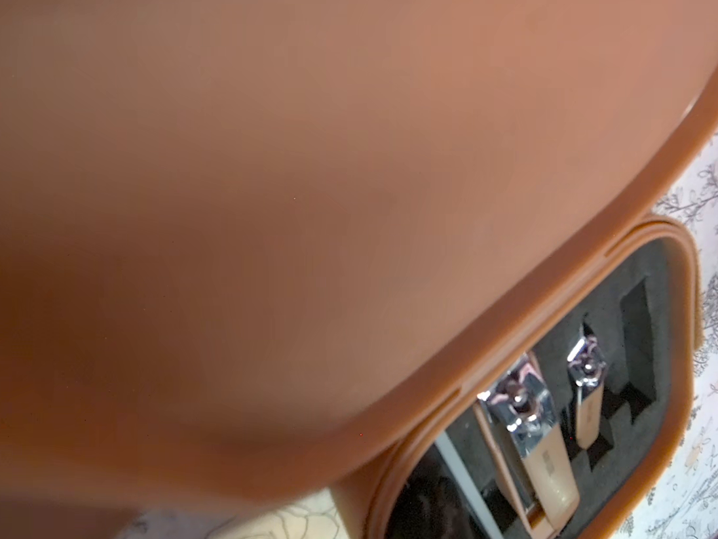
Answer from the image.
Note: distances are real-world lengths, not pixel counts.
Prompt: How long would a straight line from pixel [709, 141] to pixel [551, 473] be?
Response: Roughly 0.106 m in a straight line.

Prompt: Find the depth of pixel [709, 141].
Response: 0.118 m.

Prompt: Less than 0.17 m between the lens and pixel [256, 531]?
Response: Yep

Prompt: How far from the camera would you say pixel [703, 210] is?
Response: I'd estimate 0.130 m.

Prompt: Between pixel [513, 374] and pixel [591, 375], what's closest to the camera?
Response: Pixel [513, 374].

